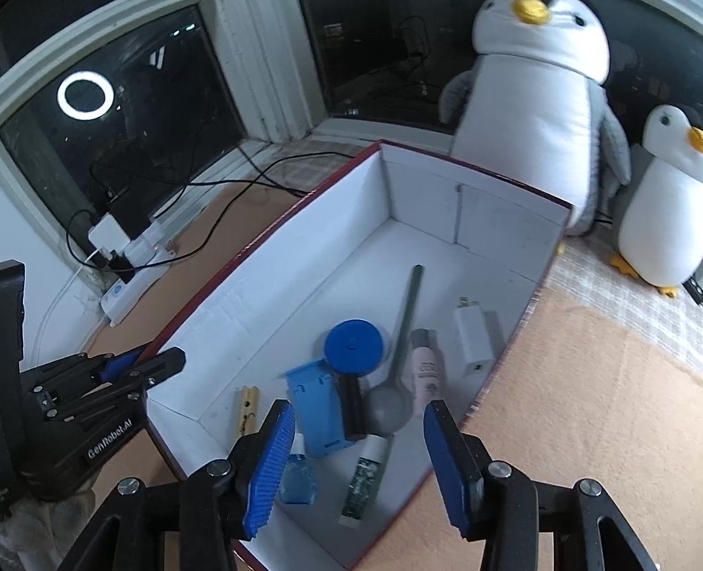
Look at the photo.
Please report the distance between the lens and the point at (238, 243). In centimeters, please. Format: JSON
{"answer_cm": 39.0}
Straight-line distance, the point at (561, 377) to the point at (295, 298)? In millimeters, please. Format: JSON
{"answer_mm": 250}
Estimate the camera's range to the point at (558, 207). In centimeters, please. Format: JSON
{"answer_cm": 20.4}
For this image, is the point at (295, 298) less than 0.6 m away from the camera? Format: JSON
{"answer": true}
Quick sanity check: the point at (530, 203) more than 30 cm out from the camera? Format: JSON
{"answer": false}
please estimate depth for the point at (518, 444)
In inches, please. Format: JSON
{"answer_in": 7.7}
